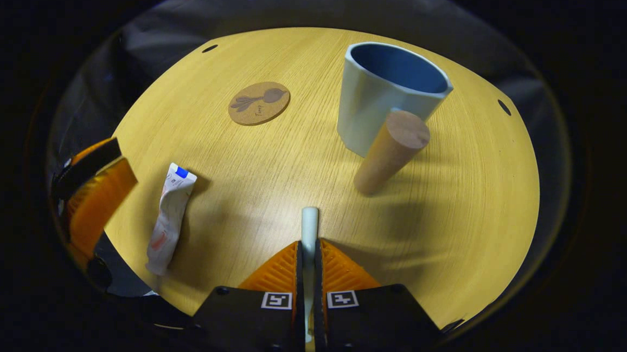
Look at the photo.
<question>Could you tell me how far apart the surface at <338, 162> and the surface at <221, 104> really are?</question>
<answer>190 mm.</answer>
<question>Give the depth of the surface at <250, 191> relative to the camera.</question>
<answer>162 mm.</answer>
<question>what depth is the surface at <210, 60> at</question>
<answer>270 mm.</answer>
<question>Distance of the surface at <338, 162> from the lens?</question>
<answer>166 mm.</answer>
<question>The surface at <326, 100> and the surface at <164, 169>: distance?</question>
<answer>245 mm.</answer>
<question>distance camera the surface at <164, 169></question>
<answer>177 mm.</answer>
